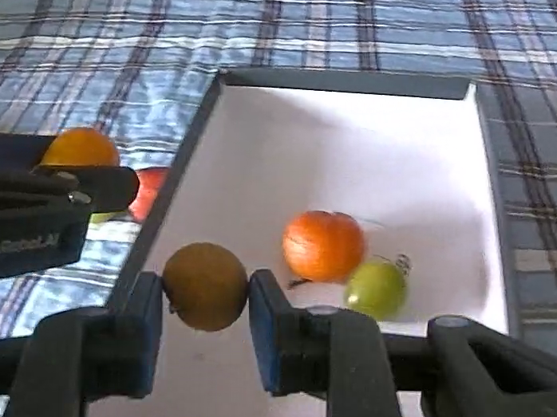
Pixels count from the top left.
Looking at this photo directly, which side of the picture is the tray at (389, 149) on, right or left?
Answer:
Right.
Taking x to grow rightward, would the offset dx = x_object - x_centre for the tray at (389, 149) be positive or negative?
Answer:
Positive.
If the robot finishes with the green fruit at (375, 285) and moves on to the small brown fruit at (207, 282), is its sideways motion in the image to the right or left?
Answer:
Left.
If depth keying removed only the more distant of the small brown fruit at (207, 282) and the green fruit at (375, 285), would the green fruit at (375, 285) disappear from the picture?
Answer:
Yes.
